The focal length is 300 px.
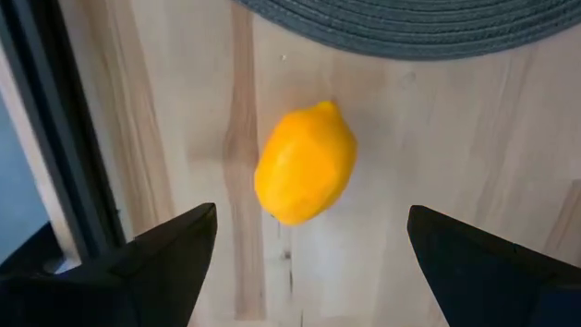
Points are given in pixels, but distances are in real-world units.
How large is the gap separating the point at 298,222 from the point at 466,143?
118mm

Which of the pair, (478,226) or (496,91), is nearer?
(496,91)

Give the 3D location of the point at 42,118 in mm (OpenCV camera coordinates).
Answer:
(-131, -24, 157)

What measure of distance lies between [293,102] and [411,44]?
0.072 meters

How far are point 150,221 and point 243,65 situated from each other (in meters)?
0.122

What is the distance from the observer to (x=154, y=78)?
16.8 cm

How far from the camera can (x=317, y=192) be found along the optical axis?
147 millimetres

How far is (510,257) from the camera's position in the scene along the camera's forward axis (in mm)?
67

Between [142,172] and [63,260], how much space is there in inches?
3.46

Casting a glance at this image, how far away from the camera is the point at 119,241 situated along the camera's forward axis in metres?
0.202

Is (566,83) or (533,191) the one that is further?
(533,191)

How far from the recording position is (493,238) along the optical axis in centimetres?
7.8

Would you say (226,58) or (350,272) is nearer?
(226,58)

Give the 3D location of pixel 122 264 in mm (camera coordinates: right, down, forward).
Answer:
(-35, 21, 62)

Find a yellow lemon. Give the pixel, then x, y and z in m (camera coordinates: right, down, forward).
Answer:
(306, 163), at (0.008, 0.000, 0.144)

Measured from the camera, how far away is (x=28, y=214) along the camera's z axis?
0.199 m

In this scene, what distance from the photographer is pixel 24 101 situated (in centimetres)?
15.3

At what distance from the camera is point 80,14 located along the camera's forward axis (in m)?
0.154
